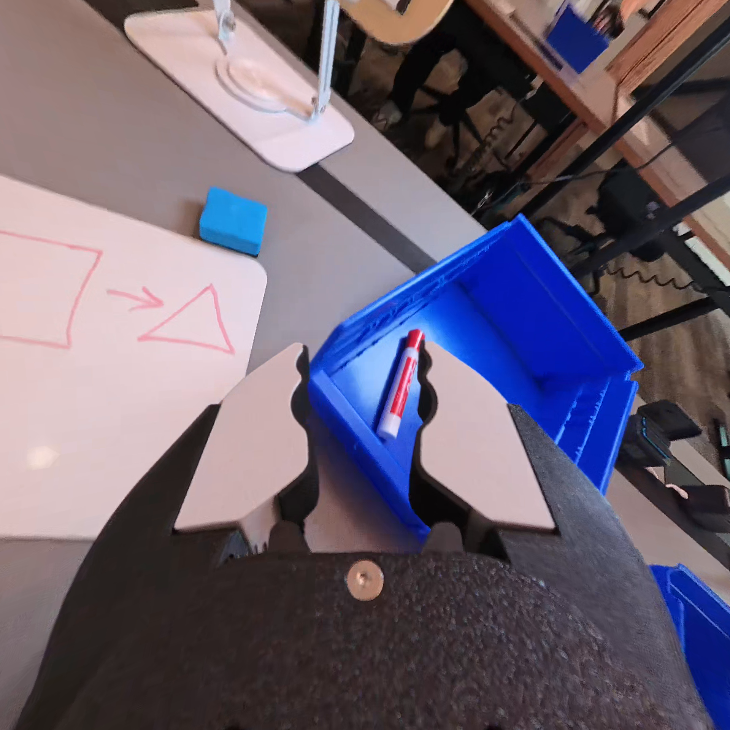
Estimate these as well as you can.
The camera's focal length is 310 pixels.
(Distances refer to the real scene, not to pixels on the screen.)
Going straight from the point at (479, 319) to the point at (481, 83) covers 1.83 m.
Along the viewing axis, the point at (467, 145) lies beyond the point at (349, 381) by 1.87 m.
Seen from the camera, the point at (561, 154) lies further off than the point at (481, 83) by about 0.23 m.
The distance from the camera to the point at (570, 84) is 1.07 m.
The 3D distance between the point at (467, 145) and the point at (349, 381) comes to 2.55 m.
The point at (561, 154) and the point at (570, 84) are 0.86 m apart.
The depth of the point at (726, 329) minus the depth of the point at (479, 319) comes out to 2.94 m.
